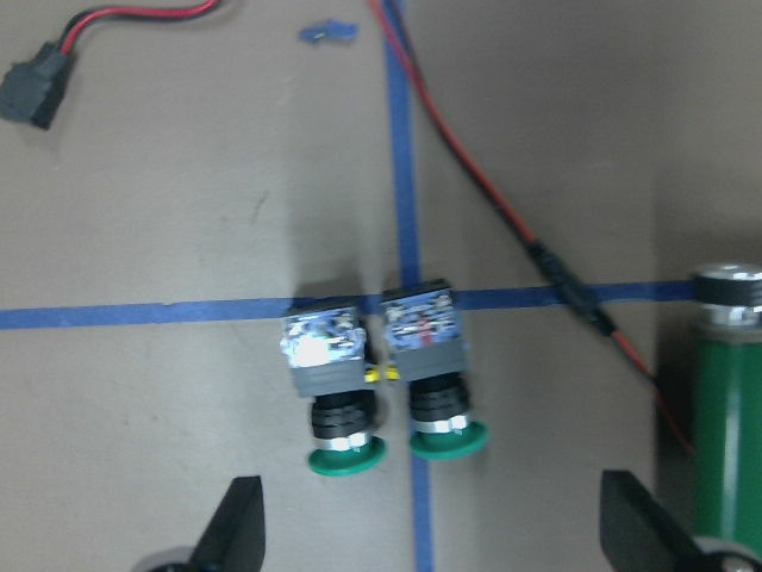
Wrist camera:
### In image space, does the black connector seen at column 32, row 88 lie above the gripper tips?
yes

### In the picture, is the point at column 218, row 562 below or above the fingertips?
below

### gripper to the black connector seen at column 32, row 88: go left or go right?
left

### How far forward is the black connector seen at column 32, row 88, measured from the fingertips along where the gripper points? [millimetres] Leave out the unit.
94

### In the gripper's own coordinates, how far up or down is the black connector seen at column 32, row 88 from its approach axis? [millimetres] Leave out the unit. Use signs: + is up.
135

